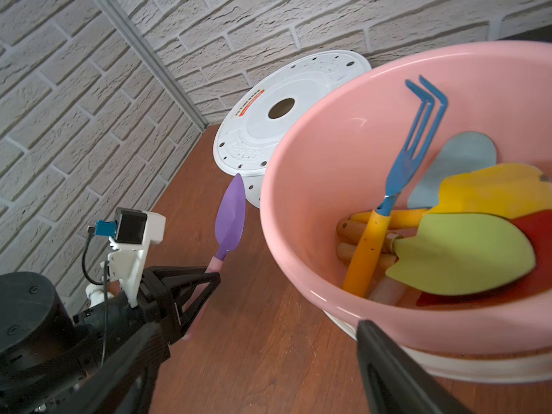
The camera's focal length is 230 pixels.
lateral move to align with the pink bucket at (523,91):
18.4 centimetres right
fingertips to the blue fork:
19.8 centimetres
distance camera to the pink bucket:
16.3 centimetres
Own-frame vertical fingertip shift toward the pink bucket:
Up
